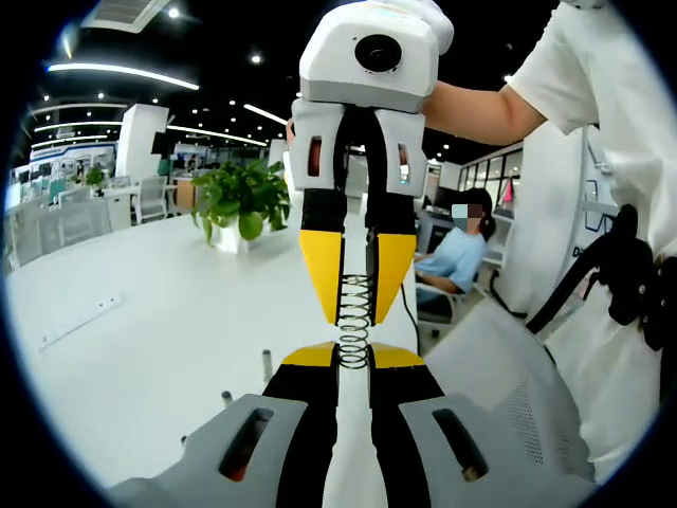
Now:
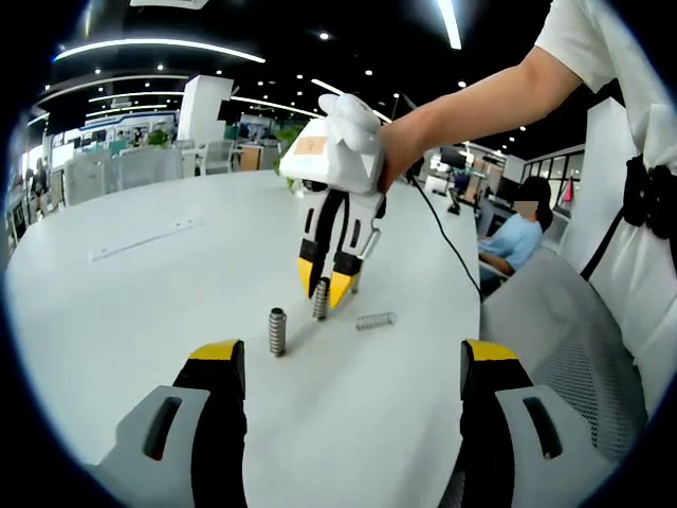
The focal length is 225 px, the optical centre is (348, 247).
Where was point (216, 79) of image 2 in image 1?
[152, 108]
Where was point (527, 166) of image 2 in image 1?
[463, 170]
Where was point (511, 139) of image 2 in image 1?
[445, 146]
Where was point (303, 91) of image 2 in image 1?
[236, 117]
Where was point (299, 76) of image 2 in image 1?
[232, 102]
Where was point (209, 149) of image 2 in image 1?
[143, 188]
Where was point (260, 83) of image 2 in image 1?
[195, 110]
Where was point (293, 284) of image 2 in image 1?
[209, 379]
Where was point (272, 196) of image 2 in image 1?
[192, 252]
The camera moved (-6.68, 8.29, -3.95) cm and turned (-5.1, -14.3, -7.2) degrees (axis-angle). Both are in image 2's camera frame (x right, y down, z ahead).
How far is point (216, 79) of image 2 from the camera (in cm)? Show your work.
In image 1: (152, 108)
Lens distortion: too large to triangulate
Depth by eye ≈ 375.1 cm
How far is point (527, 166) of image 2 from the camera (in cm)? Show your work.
In image 1: (463, 170)
Lens distortion: too large to triangulate
Depth by eye ≈ 429.1 cm
